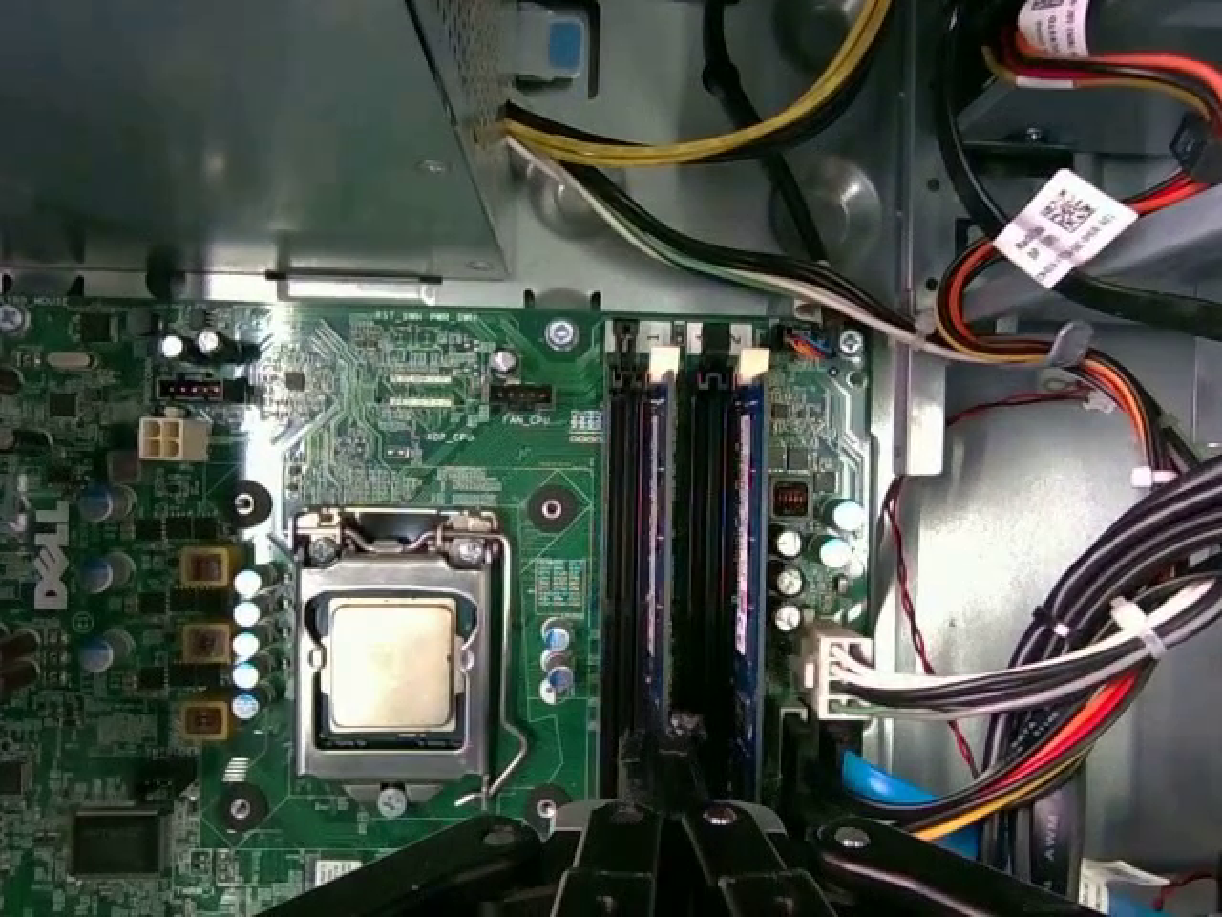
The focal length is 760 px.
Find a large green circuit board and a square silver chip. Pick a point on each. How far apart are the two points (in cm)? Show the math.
Large green circuit board: pixel (367, 409), depth ≈ 18.6 cm
Square silver chip: pixel (388, 677), depth ≈ 18.1 cm
Offset in the image plane ≈ 6.5 cm
Depth offset = 18.6 - 18.1 = 0.5 cm
Distance = √(offset in the image plane² + depth offset²) = √(6.5² + 0.5²) = 6.5 cm
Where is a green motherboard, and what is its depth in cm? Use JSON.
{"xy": [214, 459], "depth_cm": 18.5}
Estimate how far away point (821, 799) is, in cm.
16.7
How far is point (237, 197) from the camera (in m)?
0.137
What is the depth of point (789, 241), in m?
0.201
